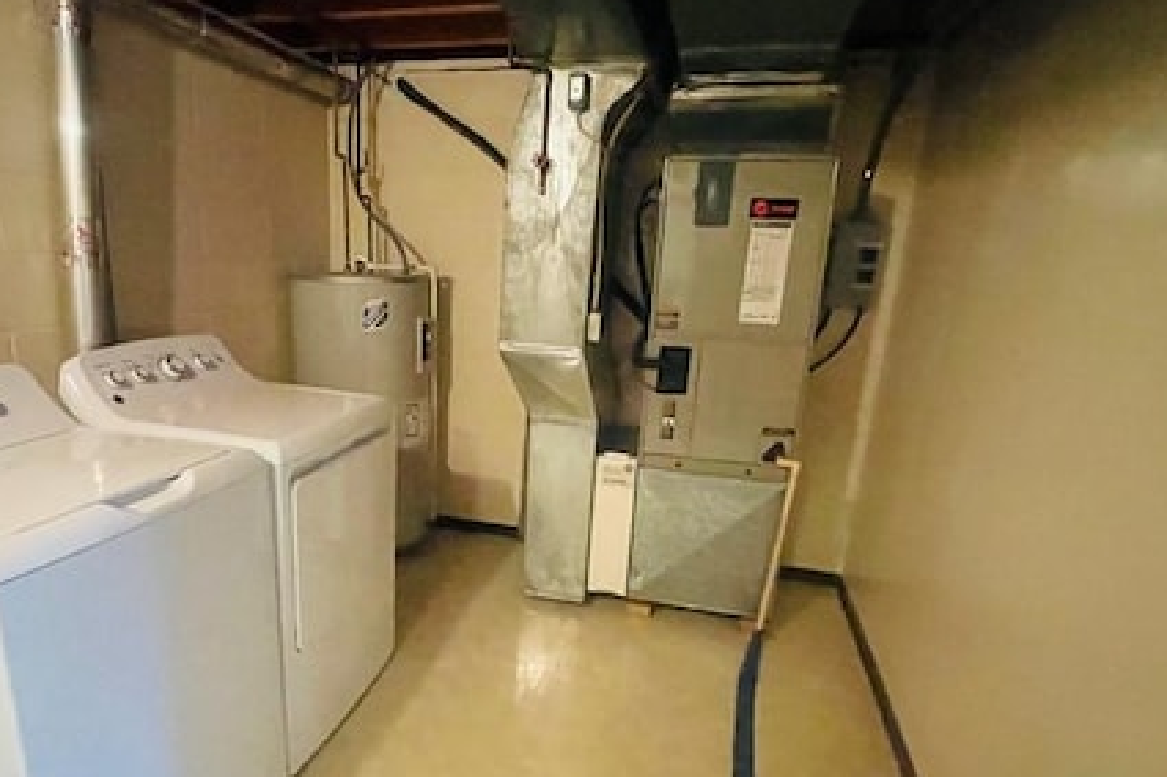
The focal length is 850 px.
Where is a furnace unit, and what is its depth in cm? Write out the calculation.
Position in the image: (723, 369)
Opposite edges: (690, 605), (756, 160)
Apparent size = √((756 - 690)² + (605 - 160)²) = 450 px
Actual size ≈ 130.4 cm
Depth = focal length · actual size / apparent size = 850 · 130.4 / 450 = 246.3 cm
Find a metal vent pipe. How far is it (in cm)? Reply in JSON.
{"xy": [81, 160], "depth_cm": 190.1}
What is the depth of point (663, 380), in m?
2.524
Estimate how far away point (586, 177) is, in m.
2.314
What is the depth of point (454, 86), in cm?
295.3
